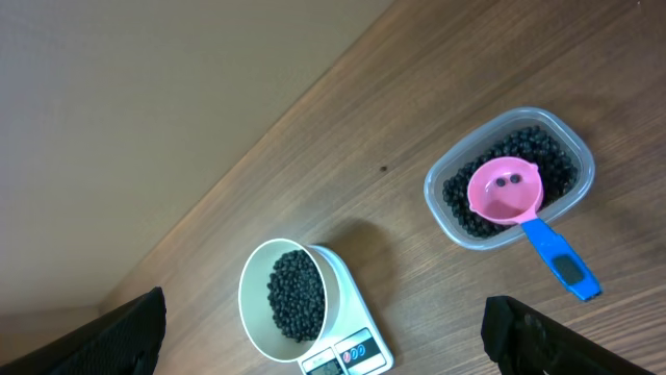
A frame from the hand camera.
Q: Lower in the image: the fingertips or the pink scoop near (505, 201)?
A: the fingertips
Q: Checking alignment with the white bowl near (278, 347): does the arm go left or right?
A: left
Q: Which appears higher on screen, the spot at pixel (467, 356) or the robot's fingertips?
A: the robot's fingertips
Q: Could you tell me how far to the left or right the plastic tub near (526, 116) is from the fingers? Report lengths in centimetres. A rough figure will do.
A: right by 21
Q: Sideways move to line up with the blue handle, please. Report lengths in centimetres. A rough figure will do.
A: right by 21
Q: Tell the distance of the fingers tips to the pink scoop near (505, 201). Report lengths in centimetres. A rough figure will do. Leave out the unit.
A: 35
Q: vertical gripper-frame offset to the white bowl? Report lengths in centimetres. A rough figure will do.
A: down by 34
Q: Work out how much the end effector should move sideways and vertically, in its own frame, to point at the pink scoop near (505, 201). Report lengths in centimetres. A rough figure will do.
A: right by 20 and down by 10
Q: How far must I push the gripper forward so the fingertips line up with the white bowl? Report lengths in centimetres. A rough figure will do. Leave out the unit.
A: 28
